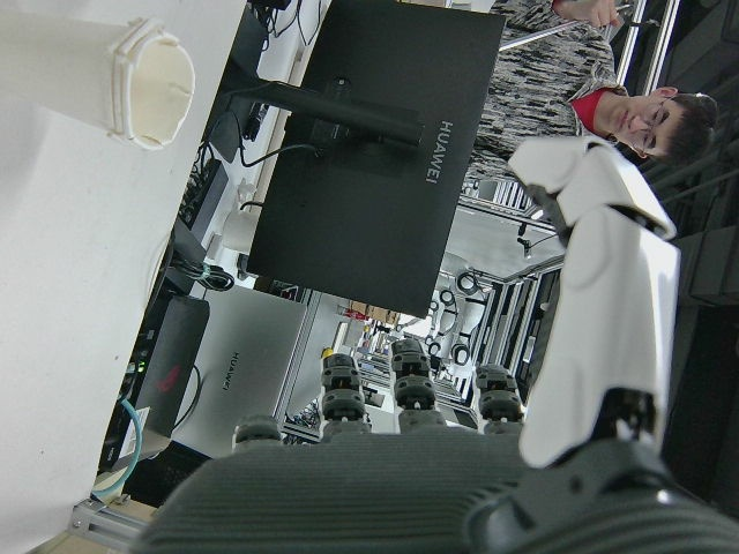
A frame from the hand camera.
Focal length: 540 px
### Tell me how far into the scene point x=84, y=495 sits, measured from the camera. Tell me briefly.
Close to 646 millimeters.

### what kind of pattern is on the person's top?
it has a mottled, streaky pattern in black, grey and white.

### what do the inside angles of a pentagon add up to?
they add up to 540 degrees.

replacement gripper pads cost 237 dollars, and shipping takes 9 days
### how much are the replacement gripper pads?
they cost 237 dollars.

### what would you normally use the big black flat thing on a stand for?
it's a monitor, so it's normally used for showing a computer's display.

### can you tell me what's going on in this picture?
it's a sideways view from a robot hand over a white table with a white cup-like object on it, with monitors, cables and a person in glasses in the background.

